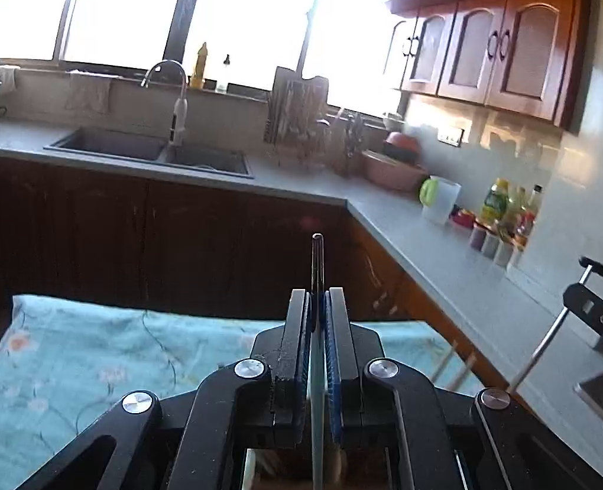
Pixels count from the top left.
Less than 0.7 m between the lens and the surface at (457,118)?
no
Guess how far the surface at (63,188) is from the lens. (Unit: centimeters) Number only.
106.7
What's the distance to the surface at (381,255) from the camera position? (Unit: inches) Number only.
42.4
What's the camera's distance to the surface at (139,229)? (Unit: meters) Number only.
1.203
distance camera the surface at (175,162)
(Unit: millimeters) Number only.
1279
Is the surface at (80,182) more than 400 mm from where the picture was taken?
yes
